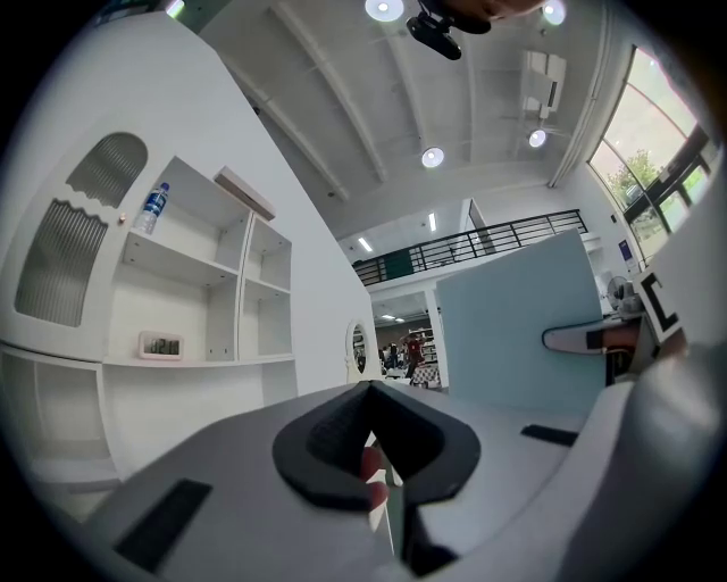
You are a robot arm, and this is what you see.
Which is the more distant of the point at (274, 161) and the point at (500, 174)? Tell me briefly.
Looks like the point at (500, 174).

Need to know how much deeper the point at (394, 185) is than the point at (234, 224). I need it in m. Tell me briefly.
Estimated 4.37 m.

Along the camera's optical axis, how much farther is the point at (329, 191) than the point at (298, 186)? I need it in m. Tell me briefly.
Approximately 3.48 m.

